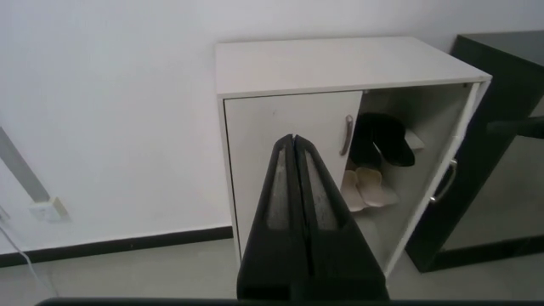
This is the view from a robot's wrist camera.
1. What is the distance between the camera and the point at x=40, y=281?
It's roughly 100.3 cm from the lens.
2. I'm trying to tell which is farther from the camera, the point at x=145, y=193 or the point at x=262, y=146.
The farther one is the point at x=145, y=193.
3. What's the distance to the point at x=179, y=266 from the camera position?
It's 105.2 cm away.
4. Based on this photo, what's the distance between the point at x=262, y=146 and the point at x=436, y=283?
It's about 98.4 cm.
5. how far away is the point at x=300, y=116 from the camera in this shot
Looks like 49.5 cm.
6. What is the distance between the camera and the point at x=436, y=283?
Approximately 105.1 cm.
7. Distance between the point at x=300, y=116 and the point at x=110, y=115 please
My estimate is 54.5 cm.
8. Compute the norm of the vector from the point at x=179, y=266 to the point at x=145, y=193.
Roughly 32.9 cm.
